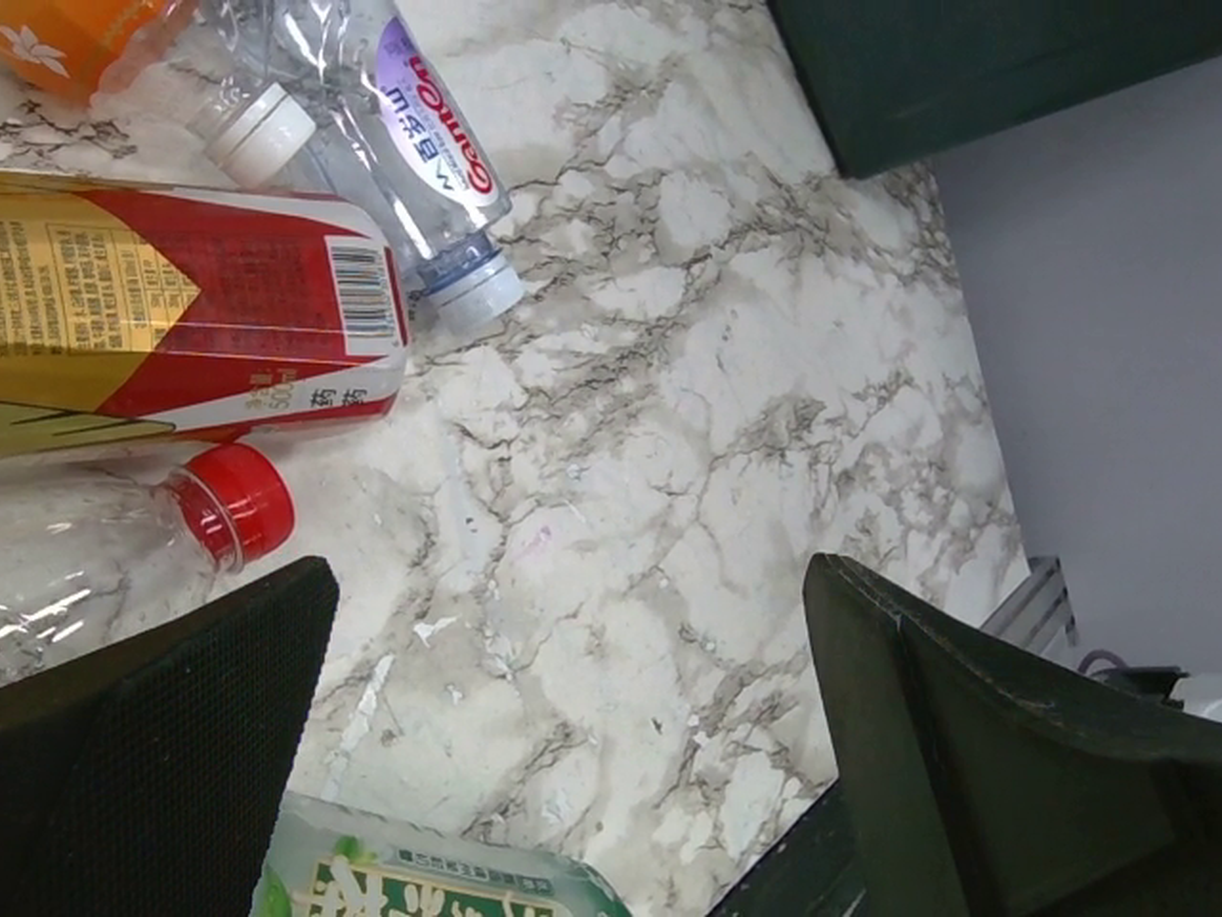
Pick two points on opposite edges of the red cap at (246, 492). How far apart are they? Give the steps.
Physical size ≈ 3.0 cm
Endpoints: (217, 447), (280, 545)
Apparent size = √((280 - 217)² + (545 - 447)²) = 117 px
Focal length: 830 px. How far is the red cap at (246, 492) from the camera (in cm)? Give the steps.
Distance = focal length × physical size / apparent size = 830 × 3.0 / 117 = 21.3 cm
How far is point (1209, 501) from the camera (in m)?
0.69
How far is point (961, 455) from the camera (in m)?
0.68
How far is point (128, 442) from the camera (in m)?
0.20
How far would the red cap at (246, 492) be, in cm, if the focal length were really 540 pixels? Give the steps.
Distance = focal length × physical size / apparent size = 540 × 3.0 / 117 = 13.8 cm
